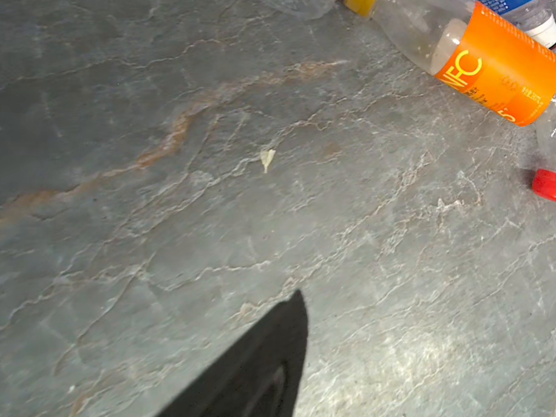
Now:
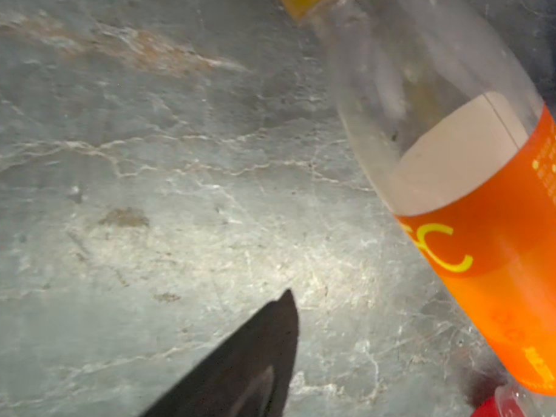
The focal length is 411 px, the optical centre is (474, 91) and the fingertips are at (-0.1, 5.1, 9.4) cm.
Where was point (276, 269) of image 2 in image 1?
[403, 149]
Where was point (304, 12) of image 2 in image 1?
[373, 5]
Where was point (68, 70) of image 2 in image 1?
[282, 91]
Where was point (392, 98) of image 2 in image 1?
[421, 24]
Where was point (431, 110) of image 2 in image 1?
[438, 23]
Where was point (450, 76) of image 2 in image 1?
[437, 4]
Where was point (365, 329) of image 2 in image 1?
[457, 165]
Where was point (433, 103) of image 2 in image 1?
[437, 20]
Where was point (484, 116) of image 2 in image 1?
[456, 8]
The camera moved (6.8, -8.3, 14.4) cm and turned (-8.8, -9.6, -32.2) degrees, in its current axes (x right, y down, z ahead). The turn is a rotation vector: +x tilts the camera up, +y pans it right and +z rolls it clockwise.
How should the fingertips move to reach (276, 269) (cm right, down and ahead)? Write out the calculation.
Same point in image 1: (403, 149)
Lens distortion: small
Without the rotation = (403, 149) rotated by (8.8, 9.6, 32.2) degrees = (467, 61)
Disparity in y = 61 - 269 = -208 px
Pixels from centre = 61 - 91 = -30 px
Depth = (focal length * move down - pixels from centre * move ahead) / disparity = (411 * (-8.3) - (-30) * 14.4) / (-208) = (-3411.3 - (-432)) / (-208) = -2979.3 / (-208) = 14.3 cm
Right of the camera ~ -6.9 cm
Down from the camera ~ 5.8 cm
Offset = (right, down, depth) - fingertips = (-6.9, 5.8, 14.3) - (-0.1, 5.1, 9.4) = (-6.8, 0.7, 4.9) cm
If I closed now, would that point be between the fingertips? no
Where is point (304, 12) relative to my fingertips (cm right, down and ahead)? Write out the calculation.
Same point in image 1: (373, 5)
Lens distortion: small
Without the rotation = (373, 5) rotated by (8.8, 9.6, 32.2) degrees = (518, -82)
Disparity in x = 518 - 304 = 214 px
Pixels from centre = 518 - 474 = 44 px
Depth = (focal length * move right - pixels from centre * move ahead) / disparity = (411 * 6.8 - 44 * 14.4) / 214 = (2794.8 - 633.6) / 214 = 2161.2 / 214 = 10.1 cm
Right of the camera = (x - centre x) * depth / focal length = (304 - 474) * 10.1 / 411 = -4.2 cm
Down from the camera = (y - centre y) * depth / focal length = (12 - 91) * 10.1 / 411 = -1.9 cm
Offset = (right, down, depth) - fingertips = (-4.2, -1.9, 10.1) - (-0.1, 5.1, 9.4) = (-4.1, -7.0, 0.7) cm
If I closed now, would that point be between the fingertips? no
